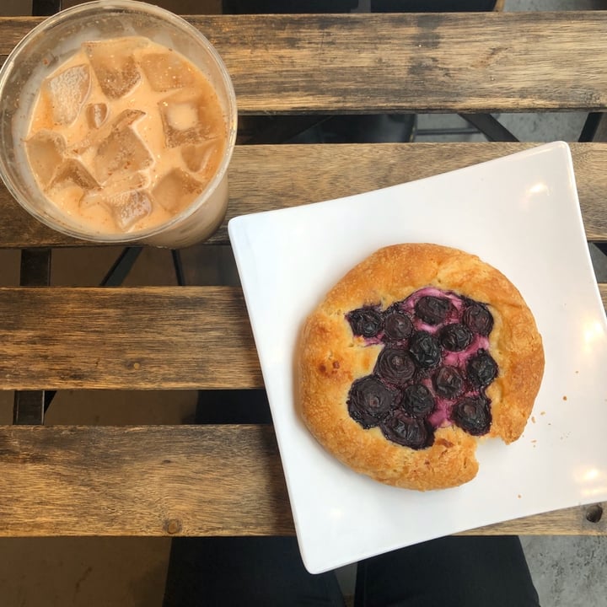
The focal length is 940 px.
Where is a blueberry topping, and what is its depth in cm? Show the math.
Position in the image: (425, 366)
Opposite edges: (394, 442), (453, 293)
Size in pixels = sqrt((453 - 394)**2 + (442 - 293)**2) = 160 px
True size ~ 6.7 cm
Distance from the camera = focal length * true size / size in pixels = 940 * 6.7 / 160 = 39.4 cm
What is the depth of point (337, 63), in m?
0.431
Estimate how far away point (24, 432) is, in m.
0.423
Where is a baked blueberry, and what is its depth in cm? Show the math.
Position in the image: (407, 430)
Opposite edges: (383, 421), (433, 441)
Size in pixels = sqrt((433 - 383)**2 + (441 - 421)**2) = 54 px
True size ~ 2.3 cm
Distance from the camera = focal length * true size / size in pixels = 940 * 2.3 / 54 = 40.0 cm
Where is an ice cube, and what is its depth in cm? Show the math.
Position in the image: (106, 130)
Opposite edges: (69, 152), (140, 110)
Size in pixels = sqrt((140 - 69)**2 + (152 - 110)**2) = 82 px
True size ~ 3.4 cm
Distance from the camera = focal length * true size / size in pixels = 940 * 3.4 / 82 = 39.0 cm
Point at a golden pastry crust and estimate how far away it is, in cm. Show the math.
Position in the image: (358, 360)
Opposite edges: (313, 434), (517, 291)
Size in pixels = sqrt((517 - 313)**2 + (434 - 291)**2) = 249 px
True size ~ 10.5 cm
Distance from the camera = focal length * true size / size in pixels = 940 * 10.5 / 249 = 39.6 cm
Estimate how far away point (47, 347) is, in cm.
42.5
